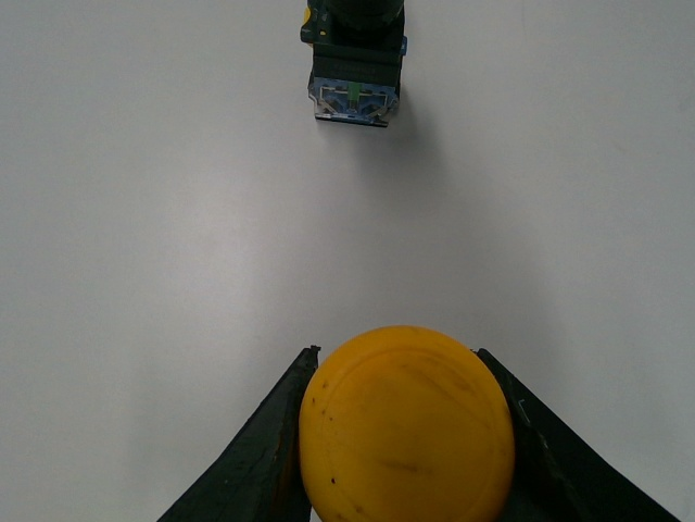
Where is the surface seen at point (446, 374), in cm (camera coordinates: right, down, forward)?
(1.7, 1.8, 7.3)

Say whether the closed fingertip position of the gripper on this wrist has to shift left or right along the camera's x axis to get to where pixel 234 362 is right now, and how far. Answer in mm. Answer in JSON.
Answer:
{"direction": "left", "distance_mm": 49}

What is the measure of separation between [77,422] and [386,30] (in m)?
0.169

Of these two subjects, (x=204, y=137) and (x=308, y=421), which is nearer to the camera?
(x=308, y=421)

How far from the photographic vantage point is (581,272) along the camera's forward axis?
0.173 metres

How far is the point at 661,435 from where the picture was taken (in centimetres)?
15.4

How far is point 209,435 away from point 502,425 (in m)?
0.108

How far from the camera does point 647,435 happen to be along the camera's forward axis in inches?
6.04

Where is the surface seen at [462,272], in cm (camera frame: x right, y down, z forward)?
(4.5, 0.2, 17.0)

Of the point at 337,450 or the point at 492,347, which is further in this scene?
the point at 492,347

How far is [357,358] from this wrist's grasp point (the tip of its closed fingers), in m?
0.027

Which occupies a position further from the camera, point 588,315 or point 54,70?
point 54,70

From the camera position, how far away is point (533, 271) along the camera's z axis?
0.172 m

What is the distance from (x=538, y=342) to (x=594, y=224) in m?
0.058

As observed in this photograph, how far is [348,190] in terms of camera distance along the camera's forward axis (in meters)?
0.179

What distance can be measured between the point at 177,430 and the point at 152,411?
0.036 ft

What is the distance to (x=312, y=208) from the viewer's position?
6.93 inches

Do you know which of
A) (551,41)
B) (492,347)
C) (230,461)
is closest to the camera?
(230,461)

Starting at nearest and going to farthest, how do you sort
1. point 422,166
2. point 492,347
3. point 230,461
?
point 230,461, point 492,347, point 422,166

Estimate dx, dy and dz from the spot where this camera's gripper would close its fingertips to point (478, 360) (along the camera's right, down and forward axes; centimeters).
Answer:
(1.6, -0.6, -2.2)

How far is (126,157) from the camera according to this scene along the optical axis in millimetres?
180

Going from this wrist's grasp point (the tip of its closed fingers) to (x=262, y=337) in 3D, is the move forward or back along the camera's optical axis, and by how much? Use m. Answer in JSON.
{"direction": "forward", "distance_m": 0.058}

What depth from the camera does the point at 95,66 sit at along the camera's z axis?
0.637ft

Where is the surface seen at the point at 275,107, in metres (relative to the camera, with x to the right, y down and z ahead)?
(-0.032, -0.071, 0.192)

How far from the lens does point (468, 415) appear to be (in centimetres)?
7.1

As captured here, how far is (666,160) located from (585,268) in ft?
0.229

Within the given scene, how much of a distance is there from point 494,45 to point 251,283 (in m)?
0.164
